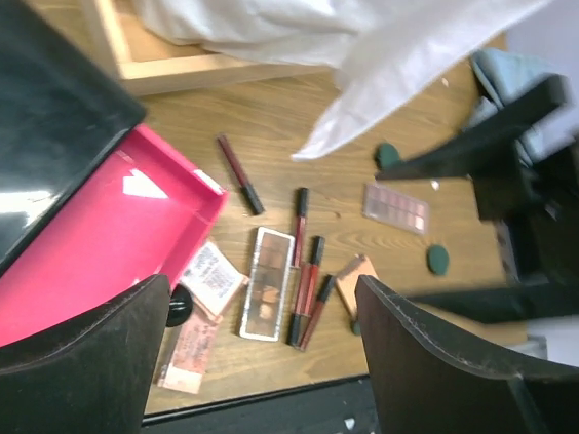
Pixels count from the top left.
Prompt: How far does pixel (444, 10) lie from the point of view of this shot (centimetres)?
Response: About 26.6 cm

Prompt: I'd like the distance from the camera to pixel (532, 307). [centimetres]
Response: About 22.1 cm

Prompt: Quick check: how far is pixel (311, 129) from pixel (532, 307) (centimetres)?
Response: About 38.2 cm

Prompt: Is it the case that pixel (444, 80) lies farther from the camera than pixel (164, 365)?
Response: Yes

Prompt: Which is closest to the camera between pixel (425, 214) and pixel (311, 129)?
Response: Pixel (311, 129)

Prompt: What is the direct line distance between pixel (444, 10) and pixel (444, 80) (centimetres)?
Response: About 51.5 cm

Prompt: Please estimate how far pixel (164, 365) lies from pixel (425, 214). [centimetres]
Response: About 45.6 cm

Prompt: Please tell me the depth of pixel (383, 319) as seen from the camera. [centimetres]
Response: About 11.4 cm

